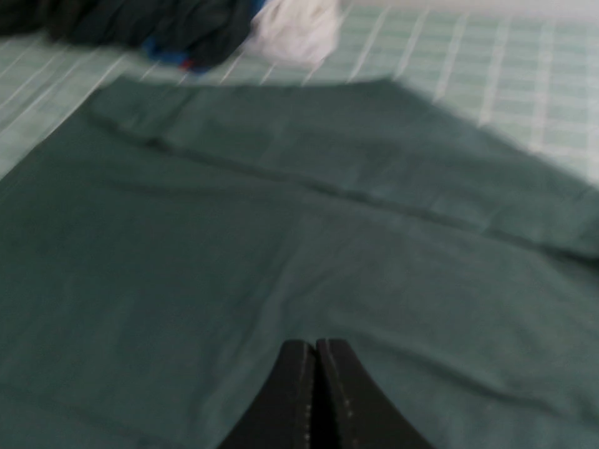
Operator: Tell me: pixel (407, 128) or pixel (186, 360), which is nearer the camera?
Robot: Pixel (186, 360).
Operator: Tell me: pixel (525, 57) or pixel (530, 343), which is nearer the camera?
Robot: Pixel (530, 343).
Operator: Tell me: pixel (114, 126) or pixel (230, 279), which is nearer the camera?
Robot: Pixel (230, 279).
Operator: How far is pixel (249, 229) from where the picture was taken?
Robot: Around 19.8 inches.
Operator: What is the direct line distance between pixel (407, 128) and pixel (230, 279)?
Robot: Around 10.3 inches.
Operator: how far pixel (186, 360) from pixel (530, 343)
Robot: Around 9.6 inches.
